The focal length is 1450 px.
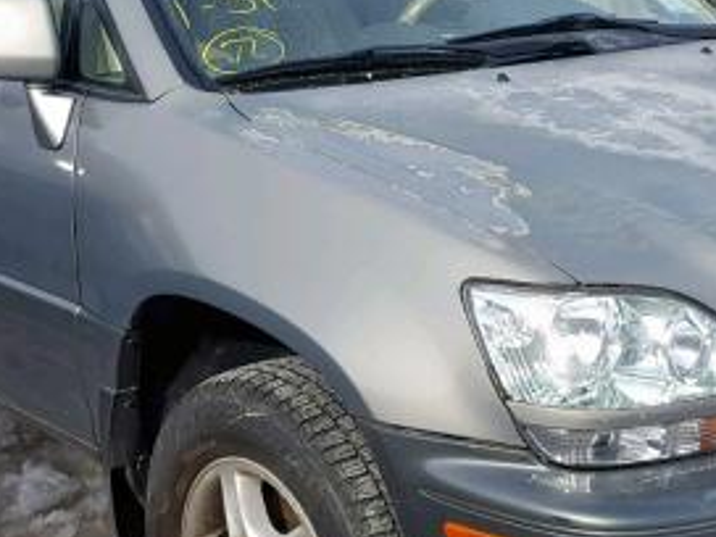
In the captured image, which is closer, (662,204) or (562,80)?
(662,204)

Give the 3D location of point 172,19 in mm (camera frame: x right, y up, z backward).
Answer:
(-392, 526, -3053)

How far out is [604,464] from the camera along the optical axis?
7.54 ft

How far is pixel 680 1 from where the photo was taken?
3.85 m

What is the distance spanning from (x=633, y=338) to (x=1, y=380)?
5.70 feet

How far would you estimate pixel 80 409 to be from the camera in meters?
3.22

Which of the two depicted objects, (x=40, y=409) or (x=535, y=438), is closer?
(x=535, y=438)

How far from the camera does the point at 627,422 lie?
7.53 ft

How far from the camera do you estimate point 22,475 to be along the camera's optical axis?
4.23m

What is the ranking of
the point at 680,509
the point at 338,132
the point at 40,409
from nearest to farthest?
the point at 680,509, the point at 338,132, the point at 40,409

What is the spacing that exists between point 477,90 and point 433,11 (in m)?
0.45

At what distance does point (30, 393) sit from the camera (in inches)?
134

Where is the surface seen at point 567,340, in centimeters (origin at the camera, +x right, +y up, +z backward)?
(33, -11, -232)

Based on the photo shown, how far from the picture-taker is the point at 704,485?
90.4 inches

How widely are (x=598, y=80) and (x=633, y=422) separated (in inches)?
42.0

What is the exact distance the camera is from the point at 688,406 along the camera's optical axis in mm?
2315

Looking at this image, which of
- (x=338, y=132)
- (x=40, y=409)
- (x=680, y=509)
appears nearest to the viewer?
(x=680, y=509)

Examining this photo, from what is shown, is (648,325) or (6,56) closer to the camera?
(648,325)

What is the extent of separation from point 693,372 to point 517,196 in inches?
16.9

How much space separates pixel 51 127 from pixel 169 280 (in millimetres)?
526

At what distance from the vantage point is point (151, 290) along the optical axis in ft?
9.37

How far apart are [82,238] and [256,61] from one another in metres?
0.51

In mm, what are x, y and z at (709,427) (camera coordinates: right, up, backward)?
(562, -253, -2330)
